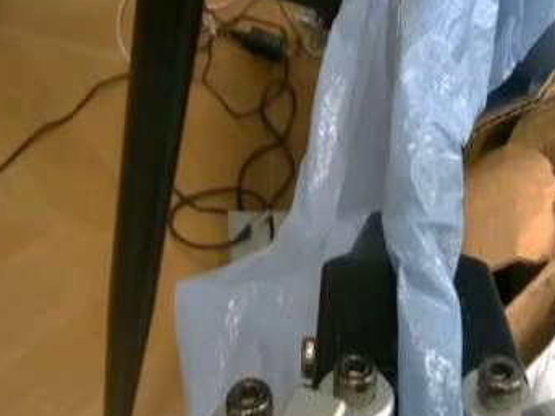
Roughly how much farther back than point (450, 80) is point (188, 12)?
10.8 inches

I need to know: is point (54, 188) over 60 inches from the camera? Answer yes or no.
No

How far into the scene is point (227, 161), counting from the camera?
48.2 inches

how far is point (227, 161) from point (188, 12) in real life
33.2 inches

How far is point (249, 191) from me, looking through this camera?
46.9 inches

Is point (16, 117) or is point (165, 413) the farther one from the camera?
Point (16, 117)

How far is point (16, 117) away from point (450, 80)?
48.0 inches

